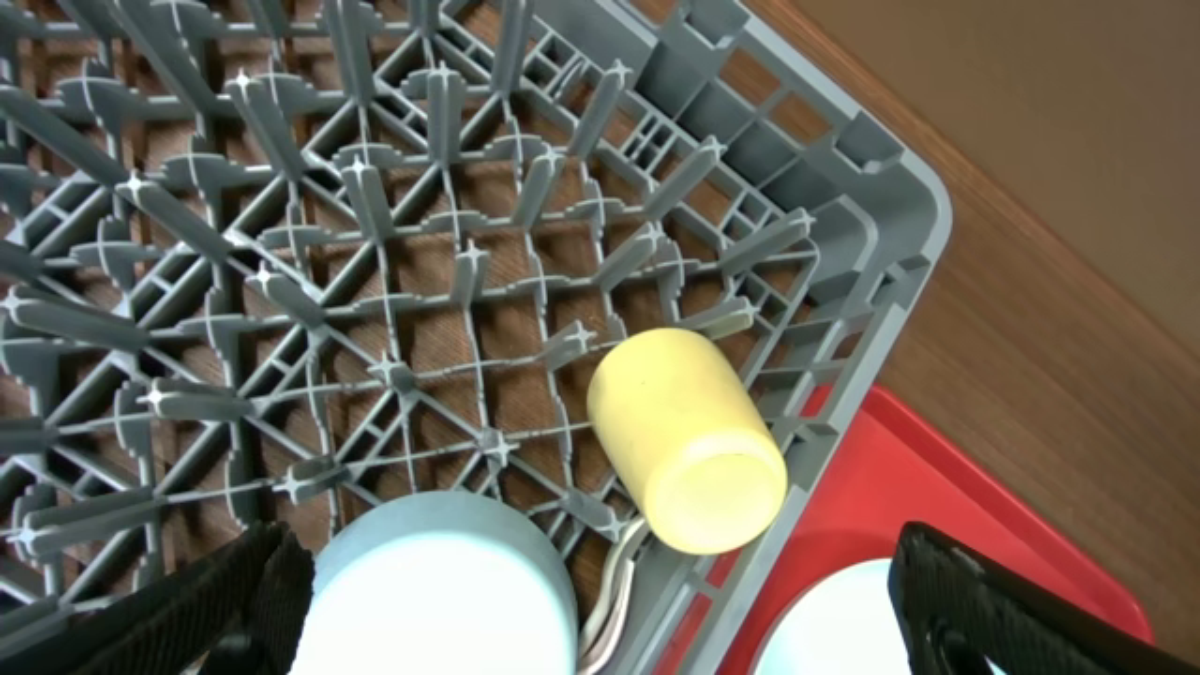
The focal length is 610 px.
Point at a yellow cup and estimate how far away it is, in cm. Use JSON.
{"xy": [685, 441], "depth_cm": 22.4}
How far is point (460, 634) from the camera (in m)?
0.212
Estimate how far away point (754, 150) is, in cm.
33.8
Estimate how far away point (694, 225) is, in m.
0.352
